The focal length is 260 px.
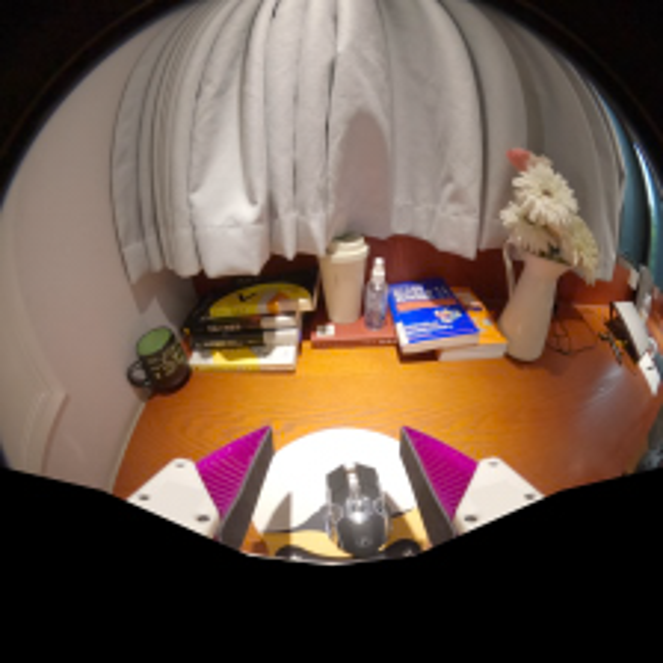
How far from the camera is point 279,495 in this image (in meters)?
0.273

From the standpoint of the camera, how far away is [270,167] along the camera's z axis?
288mm

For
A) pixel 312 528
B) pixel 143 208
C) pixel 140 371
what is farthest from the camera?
pixel 140 371

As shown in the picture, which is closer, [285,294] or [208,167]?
[208,167]

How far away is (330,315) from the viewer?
51.9 cm

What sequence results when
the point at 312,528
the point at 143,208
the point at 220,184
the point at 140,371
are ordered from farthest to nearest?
the point at 140,371
the point at 143,208
the point at 220,184
the point at 312,528

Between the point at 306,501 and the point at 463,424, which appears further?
the point at 463,424

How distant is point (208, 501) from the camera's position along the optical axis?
7.2cm

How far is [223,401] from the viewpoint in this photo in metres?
0.403

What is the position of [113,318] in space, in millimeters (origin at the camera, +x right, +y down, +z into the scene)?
(-375, -21, 323)

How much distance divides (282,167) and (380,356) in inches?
14.04

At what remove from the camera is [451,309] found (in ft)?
1.555

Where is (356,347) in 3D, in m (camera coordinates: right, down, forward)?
(0.047, 0.033, 0.495)

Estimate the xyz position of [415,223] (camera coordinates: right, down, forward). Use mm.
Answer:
(168, -215, 470)

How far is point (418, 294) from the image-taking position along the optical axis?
21.22 inches

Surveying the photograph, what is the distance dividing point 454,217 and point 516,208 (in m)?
0.114

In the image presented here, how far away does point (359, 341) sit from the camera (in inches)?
19.23

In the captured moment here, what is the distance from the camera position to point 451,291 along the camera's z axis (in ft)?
1.724

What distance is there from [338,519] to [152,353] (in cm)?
37.6

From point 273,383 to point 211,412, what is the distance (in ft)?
0.397

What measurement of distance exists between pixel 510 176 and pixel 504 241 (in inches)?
5.76

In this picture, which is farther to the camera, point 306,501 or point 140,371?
point 140,371

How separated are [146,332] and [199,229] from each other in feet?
0.859
